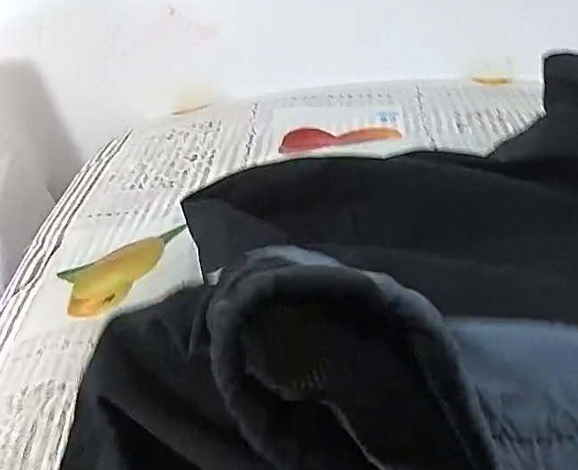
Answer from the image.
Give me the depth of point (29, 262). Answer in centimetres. 31.7 centimetres
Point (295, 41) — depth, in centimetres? 41.7 centimetres
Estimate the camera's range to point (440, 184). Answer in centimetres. 23.8 centimetres
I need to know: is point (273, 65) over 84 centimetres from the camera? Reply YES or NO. NO
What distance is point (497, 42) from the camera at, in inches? 15.6 inches
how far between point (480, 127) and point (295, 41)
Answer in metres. 0.163 metres
